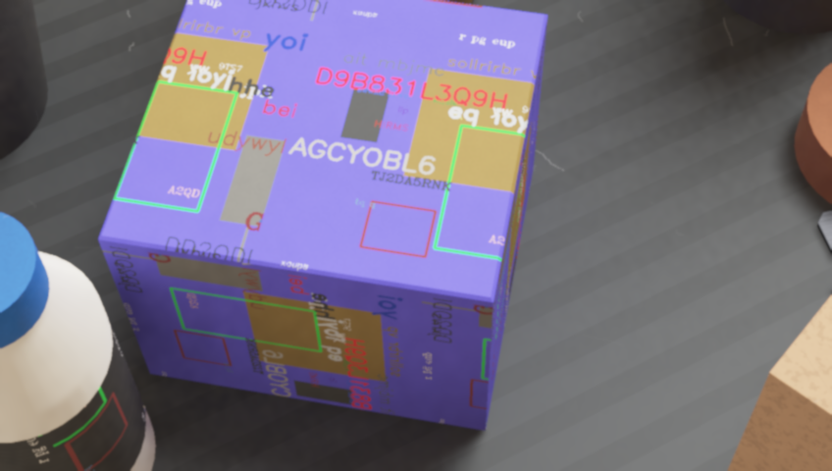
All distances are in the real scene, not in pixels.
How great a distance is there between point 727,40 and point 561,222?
9.4cm

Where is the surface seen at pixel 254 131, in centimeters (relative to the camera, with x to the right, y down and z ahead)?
(-4.2, -2.7, 36.1)

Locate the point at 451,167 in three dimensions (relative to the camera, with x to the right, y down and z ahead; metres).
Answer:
(0.009, -0.017, 0.354)

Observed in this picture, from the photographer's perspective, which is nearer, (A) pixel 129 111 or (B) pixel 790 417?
(B) pixel 790 417

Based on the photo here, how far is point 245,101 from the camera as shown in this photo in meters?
0.366

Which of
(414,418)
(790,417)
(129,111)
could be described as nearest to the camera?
(790,417)

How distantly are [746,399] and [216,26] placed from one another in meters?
0.182

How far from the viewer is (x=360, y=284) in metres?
0.338

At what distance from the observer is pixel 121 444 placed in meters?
0.362

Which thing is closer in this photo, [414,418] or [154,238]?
[154,238]

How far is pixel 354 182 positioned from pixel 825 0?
0.635 ft

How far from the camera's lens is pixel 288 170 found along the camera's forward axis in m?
0.354

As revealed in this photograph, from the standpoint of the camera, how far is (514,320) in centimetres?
41.4

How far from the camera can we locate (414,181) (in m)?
0.351

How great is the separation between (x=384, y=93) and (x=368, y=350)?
0.067 meters

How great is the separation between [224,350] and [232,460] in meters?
0.032

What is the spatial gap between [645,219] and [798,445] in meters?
0.213

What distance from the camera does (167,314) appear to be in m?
0.372

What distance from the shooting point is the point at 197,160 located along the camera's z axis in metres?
0.356

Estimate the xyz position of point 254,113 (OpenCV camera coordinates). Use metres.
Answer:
(-0.042, -0.032, 0.364)

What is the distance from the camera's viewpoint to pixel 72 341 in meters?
0.324

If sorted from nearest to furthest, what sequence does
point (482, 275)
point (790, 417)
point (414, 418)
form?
point (790, 417) → point (482, 275) → point (414, 418)
